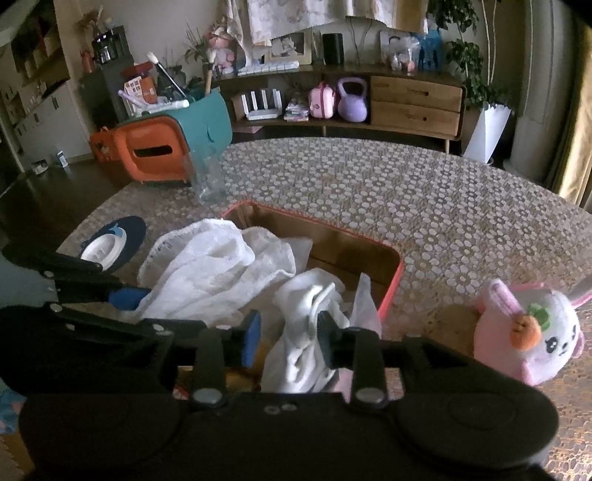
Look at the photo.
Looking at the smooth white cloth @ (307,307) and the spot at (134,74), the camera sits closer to the smooth white cloth @ (307,307).
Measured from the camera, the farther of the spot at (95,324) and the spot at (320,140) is the spot at (320,140).
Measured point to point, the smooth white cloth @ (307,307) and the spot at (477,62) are 169.2 cm apart.
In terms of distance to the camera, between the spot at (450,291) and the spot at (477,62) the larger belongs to the spot at (477,62).
